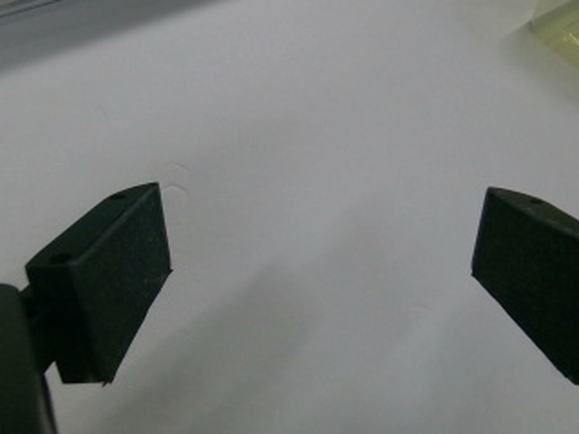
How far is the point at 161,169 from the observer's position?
16.3 centimetres

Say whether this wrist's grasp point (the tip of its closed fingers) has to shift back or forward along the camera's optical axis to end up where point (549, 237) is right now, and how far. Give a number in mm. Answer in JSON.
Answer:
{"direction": "back", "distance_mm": 28}

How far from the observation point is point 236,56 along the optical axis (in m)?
0.204

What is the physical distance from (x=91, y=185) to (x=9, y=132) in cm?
4.5

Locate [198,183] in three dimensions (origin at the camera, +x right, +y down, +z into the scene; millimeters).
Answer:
(-37, -14, 162)

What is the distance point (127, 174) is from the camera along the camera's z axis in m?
0.160

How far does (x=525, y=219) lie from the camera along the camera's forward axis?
8.5 cm

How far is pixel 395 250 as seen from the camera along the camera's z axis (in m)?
0.156

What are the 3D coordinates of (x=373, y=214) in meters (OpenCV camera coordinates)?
(0.035, -0.001, 0.164)

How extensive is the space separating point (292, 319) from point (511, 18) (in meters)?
0.249

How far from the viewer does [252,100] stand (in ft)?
0.623

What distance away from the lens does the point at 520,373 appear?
136mm

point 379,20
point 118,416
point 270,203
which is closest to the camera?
point 118,416

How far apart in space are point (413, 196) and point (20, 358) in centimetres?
15.1

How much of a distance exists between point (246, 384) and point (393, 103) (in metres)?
0.150

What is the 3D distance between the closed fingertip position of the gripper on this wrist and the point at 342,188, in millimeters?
64

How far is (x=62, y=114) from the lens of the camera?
0.564ft

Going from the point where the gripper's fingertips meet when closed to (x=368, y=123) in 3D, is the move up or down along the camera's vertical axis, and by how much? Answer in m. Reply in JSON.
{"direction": "up", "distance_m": 0.041}

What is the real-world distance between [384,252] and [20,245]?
0.439 feet

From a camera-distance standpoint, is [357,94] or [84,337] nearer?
[84,337]

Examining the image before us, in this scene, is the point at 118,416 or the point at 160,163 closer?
the point at 118,416

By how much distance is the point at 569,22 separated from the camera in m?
0.251

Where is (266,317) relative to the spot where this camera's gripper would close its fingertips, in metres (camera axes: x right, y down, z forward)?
(-0.014, 0.039, 0.029)

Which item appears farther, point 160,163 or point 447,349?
point 160,163

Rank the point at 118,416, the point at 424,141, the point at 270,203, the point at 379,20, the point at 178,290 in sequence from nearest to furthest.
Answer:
1. the point at 118,416
2. the point at 178,290
3. the point at 270,203
4. the point at 424,141
5. the point at 379,20

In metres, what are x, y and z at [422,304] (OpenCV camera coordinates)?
(0.050, 0.033, 0.146)

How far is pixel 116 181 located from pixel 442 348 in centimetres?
13.9
